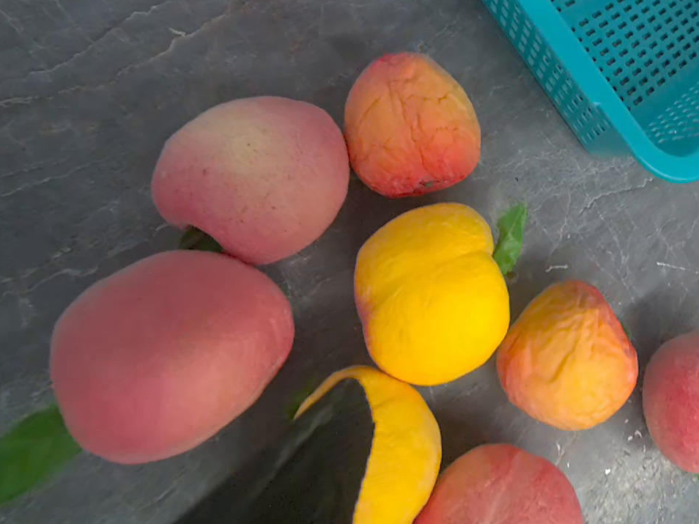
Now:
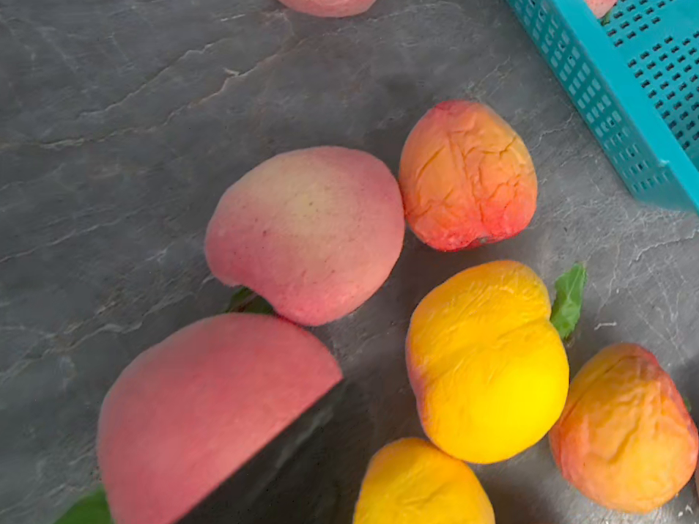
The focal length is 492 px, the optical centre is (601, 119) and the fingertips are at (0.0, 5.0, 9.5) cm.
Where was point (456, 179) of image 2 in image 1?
[396, 124]
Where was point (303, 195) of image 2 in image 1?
[241, 136]
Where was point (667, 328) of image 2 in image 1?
[617, 270]
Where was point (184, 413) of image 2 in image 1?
[132, 335]
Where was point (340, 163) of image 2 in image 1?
[279, 110]
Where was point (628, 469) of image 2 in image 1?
[566, 386]
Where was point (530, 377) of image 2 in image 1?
[467, 301]
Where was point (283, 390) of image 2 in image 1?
[228, 315]
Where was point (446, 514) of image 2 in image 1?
[387, 424]
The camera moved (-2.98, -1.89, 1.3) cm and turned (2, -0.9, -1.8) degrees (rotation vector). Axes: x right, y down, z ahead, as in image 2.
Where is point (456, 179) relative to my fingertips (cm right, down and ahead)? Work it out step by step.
Same point in image 1: (396, 124)
Lens distortion: small
Without the rotation = (396, 124) rotated by (-2, 0.9, 1.8) degrees = (405, 135)
Parallax in x = 405 - 456 = -51 px
Pixels from centre = 405 - 601 = -196 px
Depth = (focal length * move right - pixels from centre * move ahead) / parallax = (492 * (-2.98) - (-196) * 1.3) / (-51) = (-1466.16 - (-254.8)) / (-51) = -1211.36 / (-51) = 23.8 cm
Right of the camera ~ -7.0 cm
Down from the camera ~ 2.7 cm
Offset = (right, down, depth) - fingertips = (-7.0, 2.7, 23.8) - (0.0, 5.0, 9.5) = (-7.0, -2.3, 14.3) cm
Between the fingers? no
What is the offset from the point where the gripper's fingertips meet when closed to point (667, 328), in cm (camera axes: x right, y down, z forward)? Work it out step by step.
Same point in image 1: (617, 270)
Lens distortion: small
Without the rotation = (617, 270) rotated by (-2, 0.9, 1.8) degrees = (620, 290)
Parallax in x = 620 - 667 = -47 px
Pixels from centre = 620 - 601 = 19 px
Depth = (focal length * move right - pixels from centre * move ahead) / parallax = (492 * (-2.98) - 19 * 1.3) / (-47) = (-1466.16 - 24.7) / (-47) = -1490.86 / (-47) = 31.7 cm
Right of the camera ~ 4.2 cm
Down from the camera ~ 12.6 cm
Offset = (right, down, depth) - fingertips = (4.2, 12.6, 31.7) - (0.0, 5.0, 9.5) = (4.2, 7.6, 22.2) cm
Between the fingers? no
